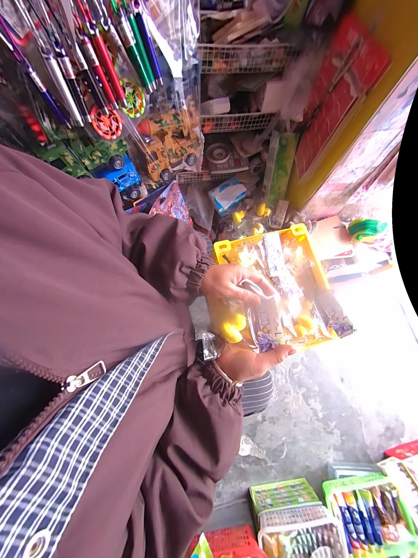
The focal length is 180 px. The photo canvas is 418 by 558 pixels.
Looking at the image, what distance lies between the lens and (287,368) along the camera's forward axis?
822mm

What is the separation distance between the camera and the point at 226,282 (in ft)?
0.907

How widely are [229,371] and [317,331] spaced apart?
233 millimetres

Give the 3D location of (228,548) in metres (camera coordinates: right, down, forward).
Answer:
(0.059, 0.815, 0.532)

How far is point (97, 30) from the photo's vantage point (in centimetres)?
20.5

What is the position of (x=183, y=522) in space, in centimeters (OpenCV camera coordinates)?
(-3.1, 29.3, 21.2)

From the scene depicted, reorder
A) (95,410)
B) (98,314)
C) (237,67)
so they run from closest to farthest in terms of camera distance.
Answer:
(95,410), (98,314), (237,67)

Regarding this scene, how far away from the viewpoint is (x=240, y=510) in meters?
0.659

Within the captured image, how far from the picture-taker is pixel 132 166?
0.377m

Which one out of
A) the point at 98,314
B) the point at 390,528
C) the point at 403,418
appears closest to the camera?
the point at 98,314

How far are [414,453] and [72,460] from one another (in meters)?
1.213

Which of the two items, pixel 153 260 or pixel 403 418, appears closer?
pixel 153 260

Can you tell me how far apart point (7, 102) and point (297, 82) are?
0.579m

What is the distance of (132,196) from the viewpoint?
0.436 meters

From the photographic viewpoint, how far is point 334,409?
78.6 cm

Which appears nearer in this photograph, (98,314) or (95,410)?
(95,410)

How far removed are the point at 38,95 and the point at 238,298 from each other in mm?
386

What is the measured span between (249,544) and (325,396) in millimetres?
559

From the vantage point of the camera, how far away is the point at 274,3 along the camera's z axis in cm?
34.9

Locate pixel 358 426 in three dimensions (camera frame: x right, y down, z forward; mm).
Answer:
(656, 644, 770)

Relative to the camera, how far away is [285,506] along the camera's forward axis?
61.4cm

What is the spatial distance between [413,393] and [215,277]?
3.974ft

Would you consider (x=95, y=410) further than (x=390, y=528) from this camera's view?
No
